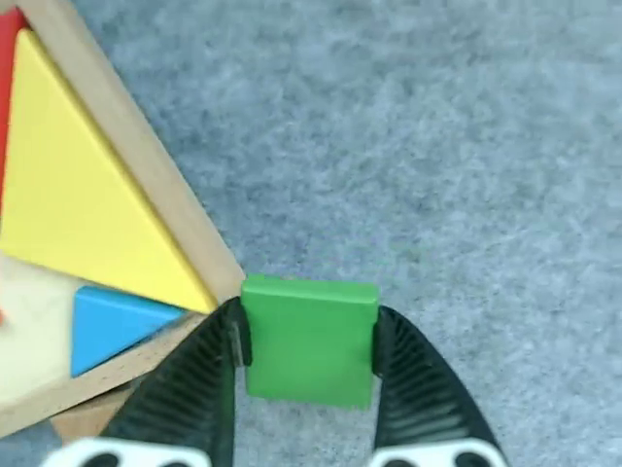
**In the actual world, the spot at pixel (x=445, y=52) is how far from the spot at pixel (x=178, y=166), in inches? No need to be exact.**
3 inches

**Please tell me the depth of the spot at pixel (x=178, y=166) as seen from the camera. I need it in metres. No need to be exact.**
0.14 metres

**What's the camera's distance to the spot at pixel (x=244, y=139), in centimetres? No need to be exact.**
13 centimetres

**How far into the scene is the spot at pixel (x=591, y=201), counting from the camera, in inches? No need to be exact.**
5 inches

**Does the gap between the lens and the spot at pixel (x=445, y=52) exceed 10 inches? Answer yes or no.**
No

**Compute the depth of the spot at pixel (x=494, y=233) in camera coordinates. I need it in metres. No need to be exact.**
0.14 metres

